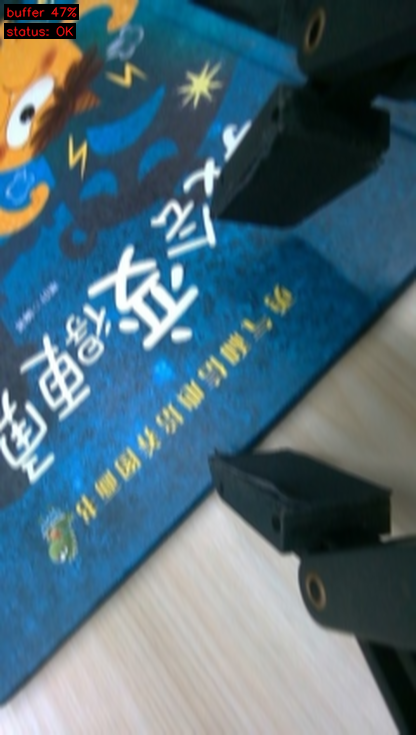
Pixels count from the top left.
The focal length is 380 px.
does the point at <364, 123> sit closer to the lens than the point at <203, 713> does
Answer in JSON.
{"answer": true}
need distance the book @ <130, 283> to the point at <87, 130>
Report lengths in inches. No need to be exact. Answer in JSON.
{"answer_in": 3}
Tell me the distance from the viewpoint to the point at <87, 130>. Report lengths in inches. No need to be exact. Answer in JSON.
{"answer_in": 7}
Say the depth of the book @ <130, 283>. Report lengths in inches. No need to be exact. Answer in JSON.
{"answer_in": 5}
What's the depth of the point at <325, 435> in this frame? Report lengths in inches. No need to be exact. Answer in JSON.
{"answer_in": 4}
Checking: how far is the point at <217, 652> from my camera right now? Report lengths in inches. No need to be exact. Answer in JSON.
{"answer_in": 4}
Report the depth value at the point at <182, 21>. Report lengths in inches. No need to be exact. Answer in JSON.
{"answer_in": 6}
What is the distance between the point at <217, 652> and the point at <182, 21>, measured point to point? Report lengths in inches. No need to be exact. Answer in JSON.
{"answer_in": 9}
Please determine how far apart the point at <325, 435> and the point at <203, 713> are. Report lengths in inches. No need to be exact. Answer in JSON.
{"answer_in": 3}
